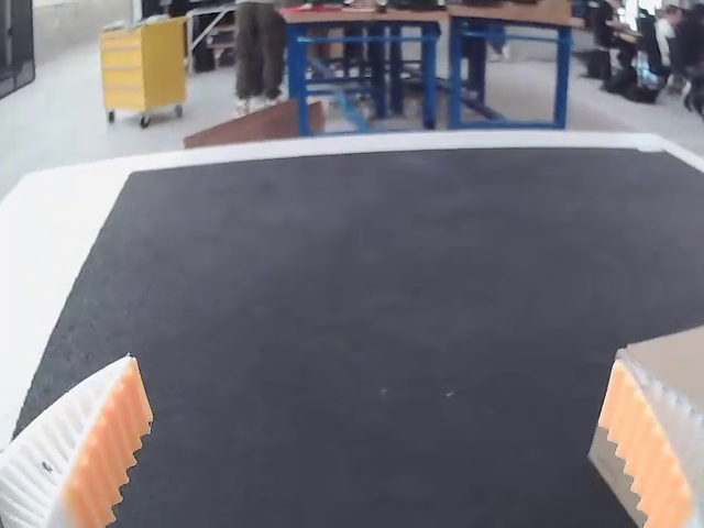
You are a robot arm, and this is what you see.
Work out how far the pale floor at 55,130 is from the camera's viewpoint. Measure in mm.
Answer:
It's roughly 4513 millimetres from the lens.
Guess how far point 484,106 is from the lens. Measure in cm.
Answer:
It's roughly 374.0 centimetres from the lens.
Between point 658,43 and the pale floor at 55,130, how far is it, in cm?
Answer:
About 617.2 centimetres apart.
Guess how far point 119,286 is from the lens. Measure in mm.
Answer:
Its depth is about 566 millimetres.
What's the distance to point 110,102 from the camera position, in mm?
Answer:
4534 millimetres or so.
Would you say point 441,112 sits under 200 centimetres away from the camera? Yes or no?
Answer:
no
